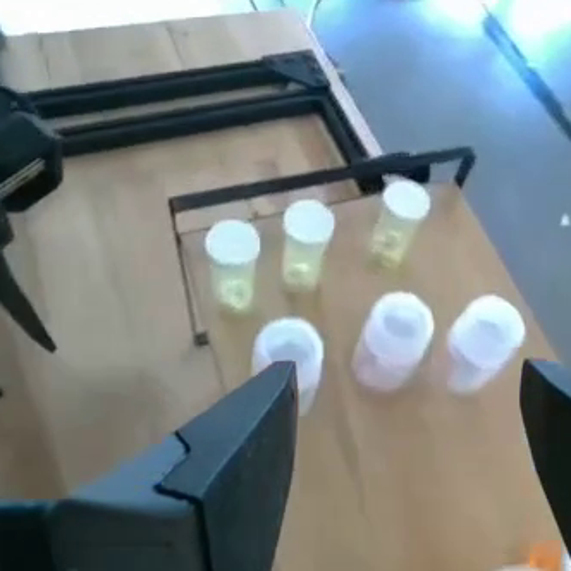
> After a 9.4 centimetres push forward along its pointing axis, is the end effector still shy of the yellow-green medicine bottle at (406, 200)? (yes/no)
Yes.
